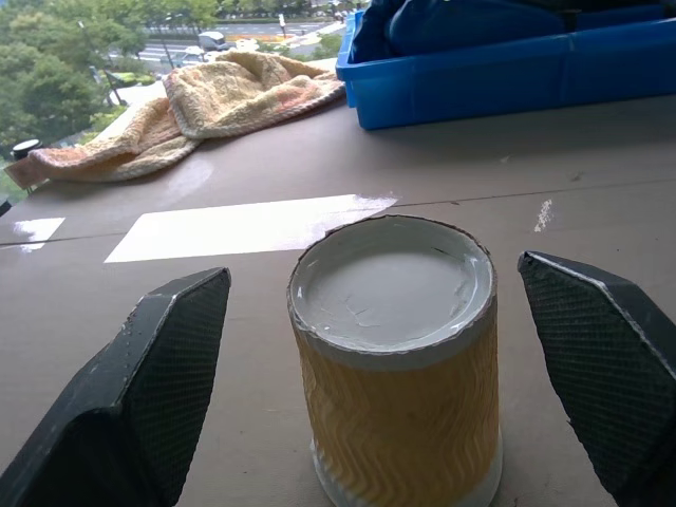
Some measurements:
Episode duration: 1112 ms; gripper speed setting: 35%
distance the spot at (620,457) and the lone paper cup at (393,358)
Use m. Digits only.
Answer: 0.041
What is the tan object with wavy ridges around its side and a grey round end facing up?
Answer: It is a paper cup turned upside down.
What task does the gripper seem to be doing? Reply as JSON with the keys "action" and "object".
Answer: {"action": "grasp", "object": "upside-down cup"}
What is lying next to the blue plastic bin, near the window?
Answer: A crumpled yellowish towel is lying next to the blue bin.
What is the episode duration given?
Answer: The episode duration is 1112 ms.
